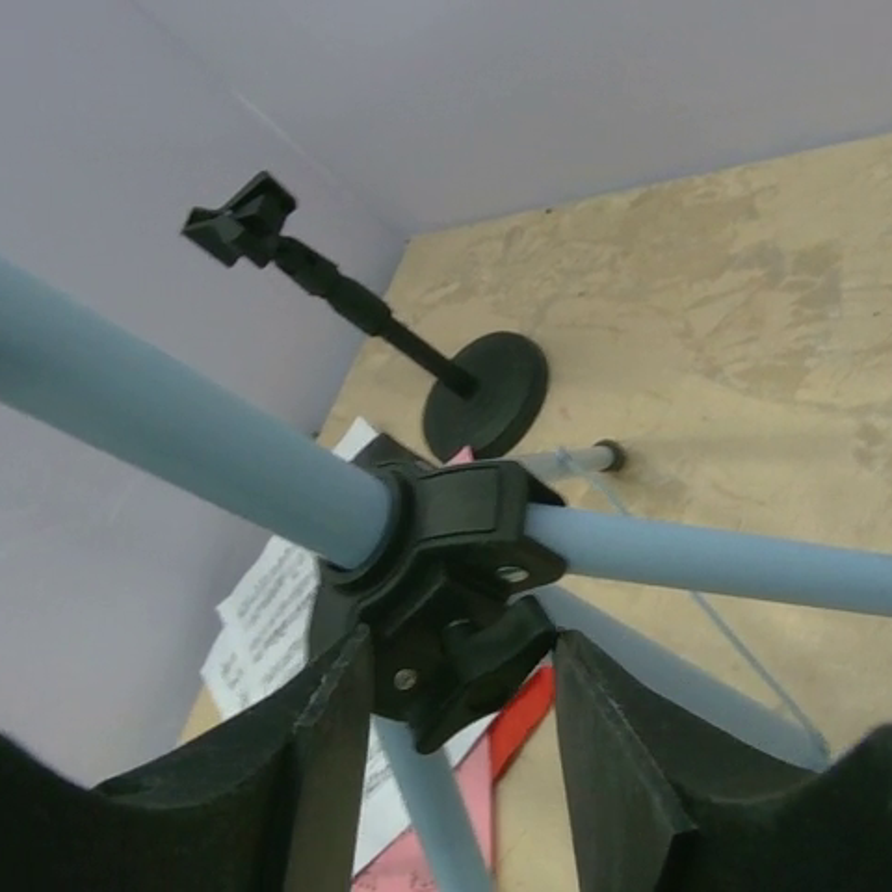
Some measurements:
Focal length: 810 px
<question>please estimate depth for the black clamp near 461,642</question>
<answer>15.1 centimetres</answer>
